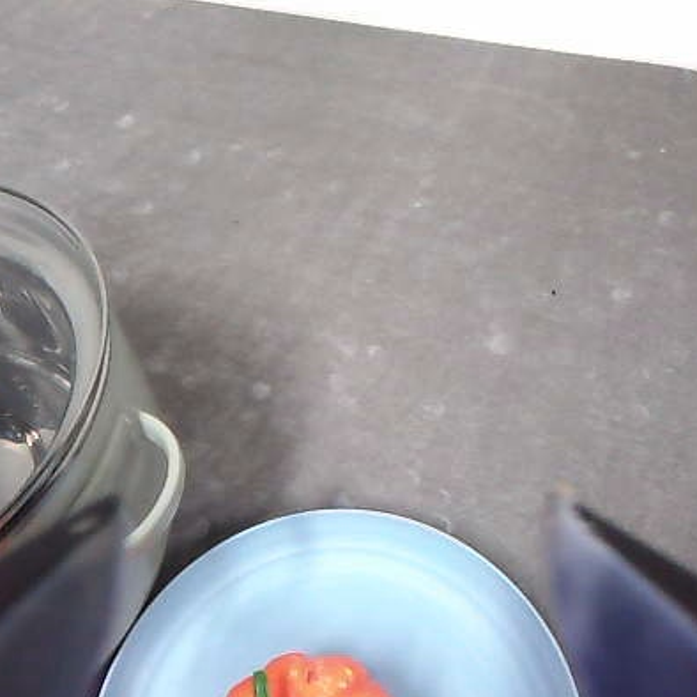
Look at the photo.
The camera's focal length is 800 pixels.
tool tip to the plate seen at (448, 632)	254 millimetres
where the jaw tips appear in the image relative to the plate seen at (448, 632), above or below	above
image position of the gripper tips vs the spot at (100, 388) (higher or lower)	lower
